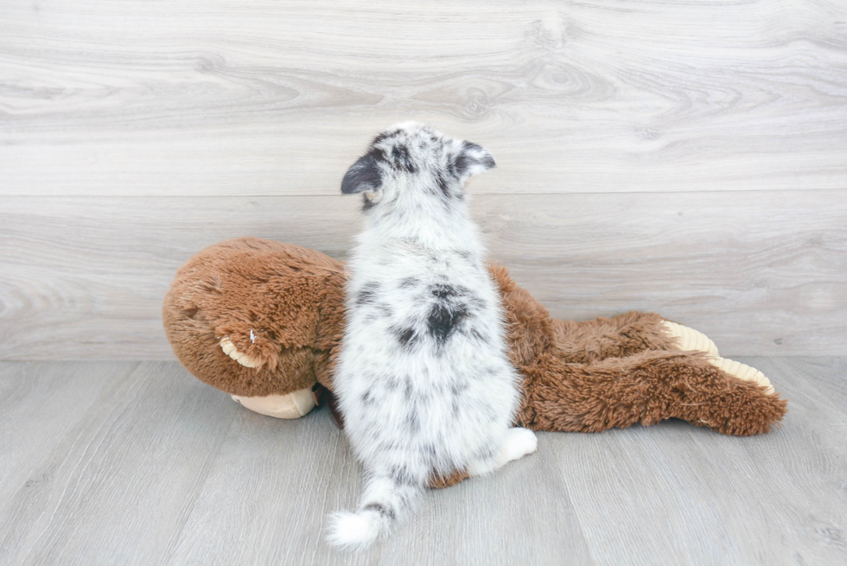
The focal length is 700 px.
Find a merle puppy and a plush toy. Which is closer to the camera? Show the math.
Merle puppy: at (422, 330), depth ≈ 47.7 cm
Plush toy: at (560, 363), depth ≈ 56.9 cm
Compare the depths: 47.7 < 56.9
Answer: merle puppy
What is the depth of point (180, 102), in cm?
59.2
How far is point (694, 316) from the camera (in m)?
0.65
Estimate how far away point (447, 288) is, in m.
0.49
